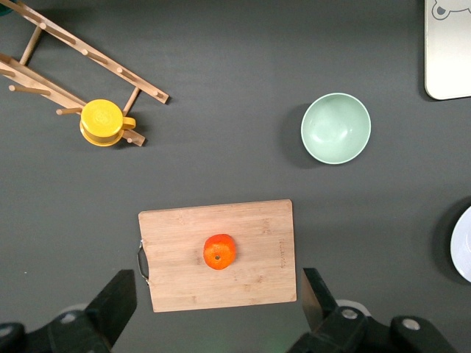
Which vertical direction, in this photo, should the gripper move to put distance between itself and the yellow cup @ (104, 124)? down
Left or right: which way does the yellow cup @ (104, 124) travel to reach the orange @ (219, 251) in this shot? right
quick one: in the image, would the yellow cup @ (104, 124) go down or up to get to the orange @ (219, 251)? down
